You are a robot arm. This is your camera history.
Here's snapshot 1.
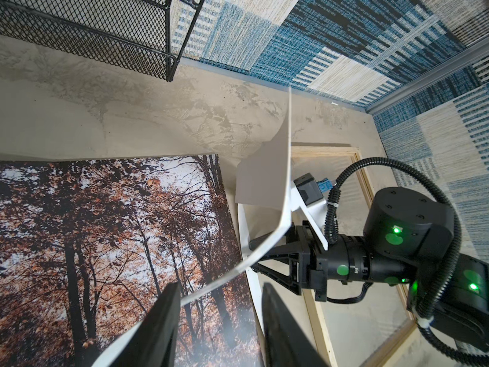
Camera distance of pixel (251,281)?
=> The camera's distance to pixel (251,281) comes out to 33.5 centimetres.
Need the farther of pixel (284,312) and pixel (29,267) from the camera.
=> In this photo, of pixel (284,312) and pixel (29,267), the more distant one is pixel (29,267).
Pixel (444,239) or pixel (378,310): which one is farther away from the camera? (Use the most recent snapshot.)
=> Given pixel (444,239) and pixel (378,310), the farther one from the lens is pixel (378,310).
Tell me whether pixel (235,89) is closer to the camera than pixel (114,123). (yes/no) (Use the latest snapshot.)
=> No
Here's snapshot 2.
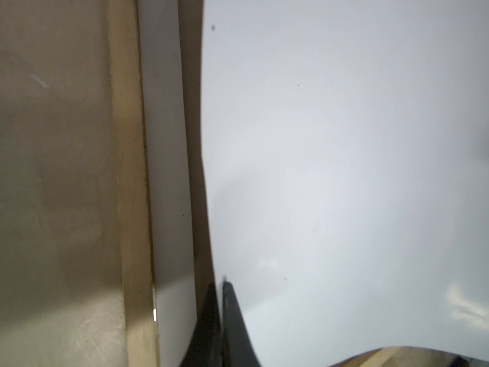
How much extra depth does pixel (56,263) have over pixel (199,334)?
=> The front-to-back separation from pixel (199,334) back to pixel (56,263) is 3.6 centimetres.
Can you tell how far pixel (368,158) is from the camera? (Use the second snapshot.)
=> From where the picture was taken, pixel (368,158) is about 11.9 centimetres away.
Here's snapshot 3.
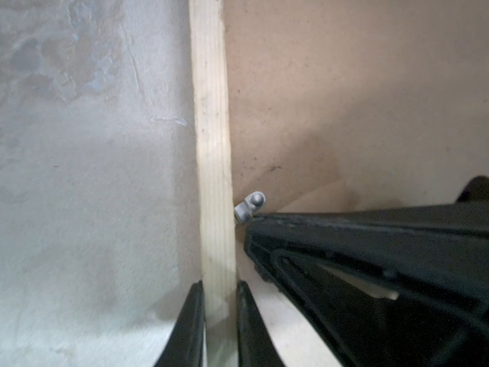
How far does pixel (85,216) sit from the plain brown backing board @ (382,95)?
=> The segment joining the plain brown backing board @ (382,95) and pixel (85,216) has a length of 13.9 centimetres.
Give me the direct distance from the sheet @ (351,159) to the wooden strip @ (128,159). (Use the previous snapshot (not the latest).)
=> Between the sheet @ (351,159) and the wooden strip @ (128,159), the distance is 12.6 centimetres.
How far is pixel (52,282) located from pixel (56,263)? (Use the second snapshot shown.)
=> The actual distance between pixel (52,282) and pixel (56,263) is close to 0.9 centimetres.
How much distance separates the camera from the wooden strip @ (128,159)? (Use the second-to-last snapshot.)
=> The camera's distance to the wooden strip @ (128,159) comes out to 12.0 centimetres.
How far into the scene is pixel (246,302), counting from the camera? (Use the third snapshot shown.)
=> Looking through the camera, pixel (246,302) is about 6.9 centimetres away.
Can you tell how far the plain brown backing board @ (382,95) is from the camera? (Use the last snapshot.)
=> The plain brown backing board @ (382,95) is at a depth of 9.8 centimetres.
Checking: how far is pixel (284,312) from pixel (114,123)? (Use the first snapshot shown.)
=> Pixel (284,312) and pixel (114,123) sit about 31.2 centimetres from each other.
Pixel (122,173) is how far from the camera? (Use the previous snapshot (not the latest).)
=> The range from the camera to pixel (122,173) is 11.8 centimetres.
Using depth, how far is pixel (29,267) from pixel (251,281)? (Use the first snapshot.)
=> A straight line from pixel (29,267) to pixel (251,281) would be 28.0 centimetres long.
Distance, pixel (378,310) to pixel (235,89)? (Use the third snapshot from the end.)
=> The distance separating pixel (378,310) and pixel (235,89) is roughly 55.3 centimetres.
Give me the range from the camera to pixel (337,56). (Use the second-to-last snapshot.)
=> From the lens, pixel (337,56) is about 9.4 centimetres away.
